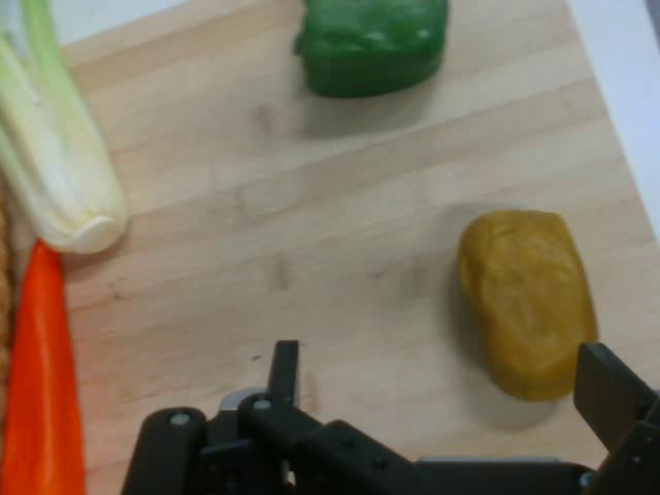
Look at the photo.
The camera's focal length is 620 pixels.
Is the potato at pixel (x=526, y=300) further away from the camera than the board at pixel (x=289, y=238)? No.
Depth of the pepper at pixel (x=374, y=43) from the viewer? ~32.9cm.
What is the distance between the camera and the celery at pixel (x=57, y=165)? ~37.8cm.
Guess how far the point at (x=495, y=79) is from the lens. ~36.5cm.
